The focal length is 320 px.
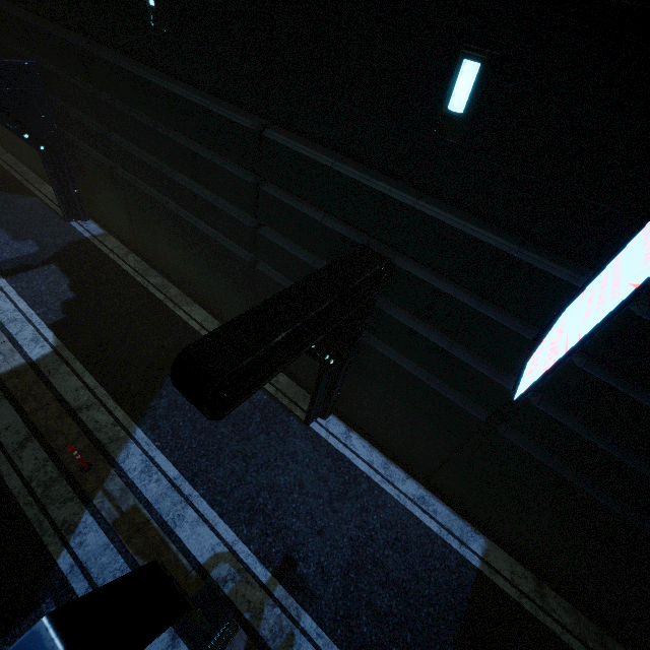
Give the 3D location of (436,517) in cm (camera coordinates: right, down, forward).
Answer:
(252, 436, 736)

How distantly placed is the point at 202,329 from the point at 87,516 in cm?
518

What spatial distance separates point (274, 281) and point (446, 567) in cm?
706

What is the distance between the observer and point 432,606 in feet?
20.3

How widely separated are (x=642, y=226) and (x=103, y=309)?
38.6ft

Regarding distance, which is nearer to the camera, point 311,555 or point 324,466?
point 311,555

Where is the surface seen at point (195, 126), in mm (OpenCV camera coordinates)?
(-2647, -4059, 6645)

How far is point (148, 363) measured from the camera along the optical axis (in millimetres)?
8750

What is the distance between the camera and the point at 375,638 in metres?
5.72

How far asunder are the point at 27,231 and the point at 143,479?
10625 millimetres

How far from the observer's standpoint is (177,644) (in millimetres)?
5242

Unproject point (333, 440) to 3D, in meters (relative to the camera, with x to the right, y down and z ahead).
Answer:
(0.22, 2.91, 8.20)

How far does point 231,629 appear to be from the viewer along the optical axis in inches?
189

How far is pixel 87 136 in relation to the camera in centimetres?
965

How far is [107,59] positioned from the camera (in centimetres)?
737

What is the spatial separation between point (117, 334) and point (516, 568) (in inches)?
447

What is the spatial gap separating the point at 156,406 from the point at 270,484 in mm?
3373

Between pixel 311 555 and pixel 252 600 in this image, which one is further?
pixel 311 555

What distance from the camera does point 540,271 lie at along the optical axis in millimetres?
4082

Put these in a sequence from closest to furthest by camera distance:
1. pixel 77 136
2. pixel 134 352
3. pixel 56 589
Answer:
pixel 56 589 → pixel 134 352 → pixel 77 136

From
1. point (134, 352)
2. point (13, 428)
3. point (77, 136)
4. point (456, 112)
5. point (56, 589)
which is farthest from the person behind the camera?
point (77, 136)

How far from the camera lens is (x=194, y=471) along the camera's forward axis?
707 cm

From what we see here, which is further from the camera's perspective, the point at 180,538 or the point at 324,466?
the point at 324,466
